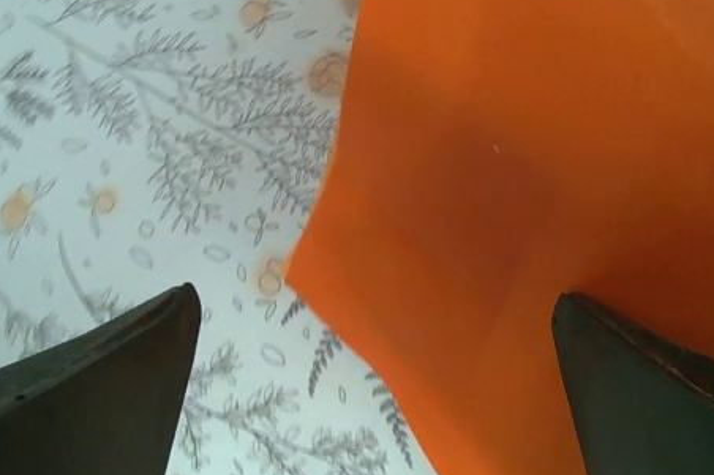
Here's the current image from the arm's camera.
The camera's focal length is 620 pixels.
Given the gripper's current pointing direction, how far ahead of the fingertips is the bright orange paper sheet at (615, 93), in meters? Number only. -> 0.023
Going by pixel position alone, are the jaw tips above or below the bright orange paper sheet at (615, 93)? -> below
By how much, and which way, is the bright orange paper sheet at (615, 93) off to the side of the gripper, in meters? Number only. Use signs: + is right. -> 0.051
